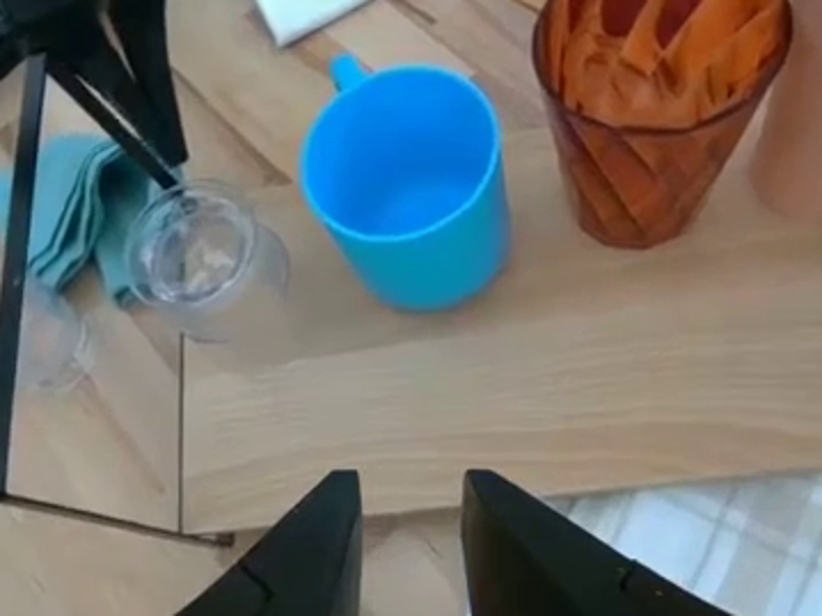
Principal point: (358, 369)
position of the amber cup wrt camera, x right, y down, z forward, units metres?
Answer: (0.107, -0.082, 0.274)
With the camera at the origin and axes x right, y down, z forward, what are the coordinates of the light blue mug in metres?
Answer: (0.023, -0.109, 0.371)
